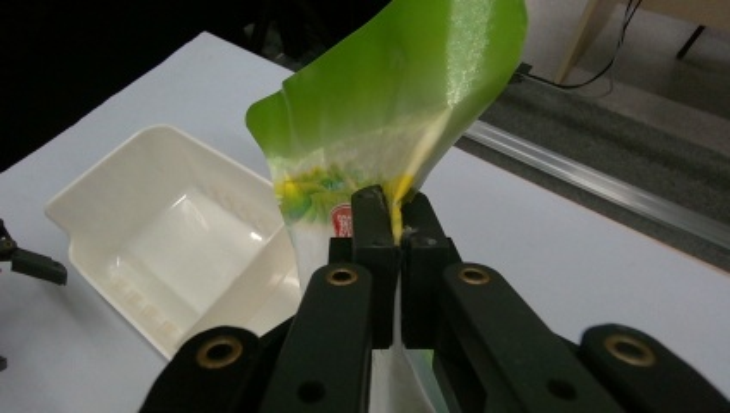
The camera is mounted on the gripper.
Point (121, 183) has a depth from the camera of 0.35 m.
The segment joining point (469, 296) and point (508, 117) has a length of 1.44 m.
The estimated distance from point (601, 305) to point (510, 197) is 0.13 m.
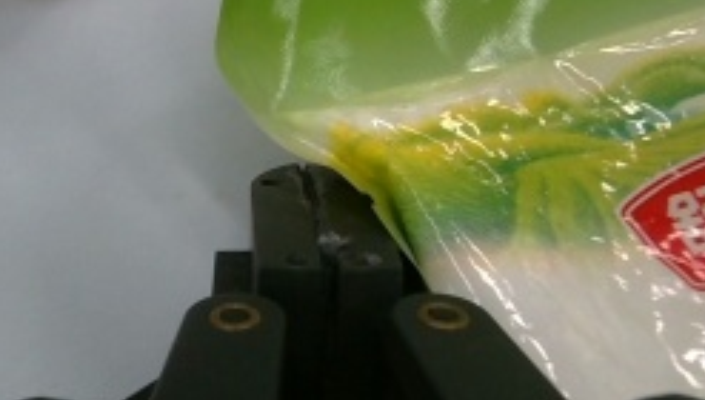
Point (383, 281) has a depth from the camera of 0.08 m.
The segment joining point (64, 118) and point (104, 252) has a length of 0.03 m.
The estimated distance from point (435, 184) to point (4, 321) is 0.08 m.
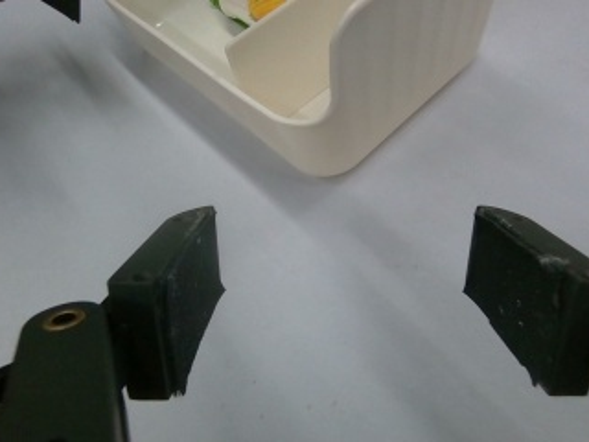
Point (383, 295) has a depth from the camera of 0.17 m.
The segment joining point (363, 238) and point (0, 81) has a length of 0.33 m.
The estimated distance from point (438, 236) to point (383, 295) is 0.04 m.
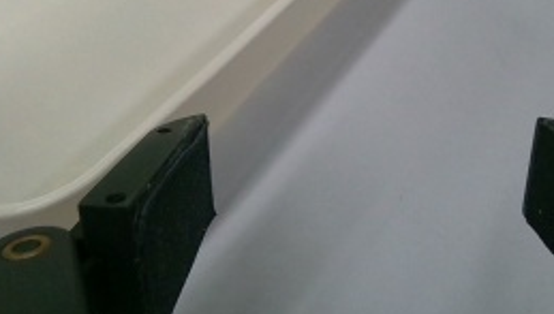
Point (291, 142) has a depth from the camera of 0.17 m.
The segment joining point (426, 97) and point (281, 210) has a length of 0.08 m.
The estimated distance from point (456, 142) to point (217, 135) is 0.09 m.
